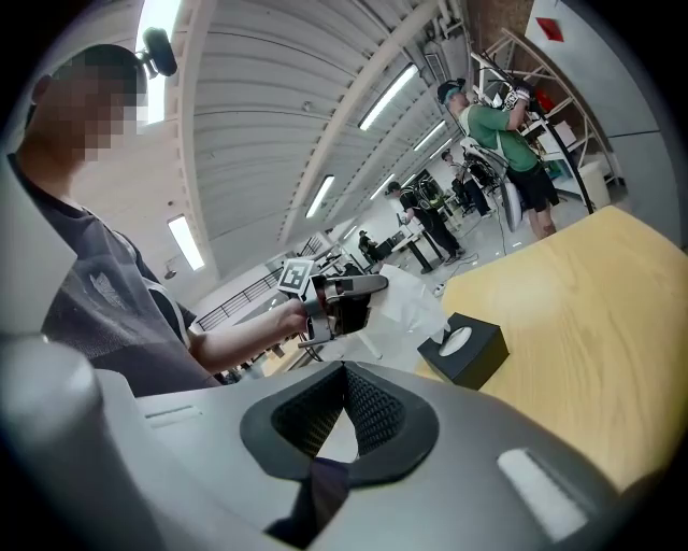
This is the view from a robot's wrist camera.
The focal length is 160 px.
[request] If you measured from the camera, would the surface at x=462, y=250 or the surface at x=464, y=383 be closer? Use a full sentence.
[reply] Between the surface at x=462, y=250 and the surface at x=464, y=383, the one more in the foreground is the surface at x=464, y=383.
[request] Find the raised tissue. Give the pixel, then the depth in centimeters.
[reply] x=416, y=306, 24.5 centimetres
[request] Measure the box located at x=466, y=351 to the surface at x=459, y=291, straight line. Use a full sentence.
[reply] The 3D distance between the box located at x=466, y=351 and the surface at x=459, y=291 comes to 31.8 centimetres.
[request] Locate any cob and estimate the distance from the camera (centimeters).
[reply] No cob in view, so I can't say.
[request] Would the surface at x=267, y=182 be more than 160 centimetres from the camera in this shot?
[reply] Yes
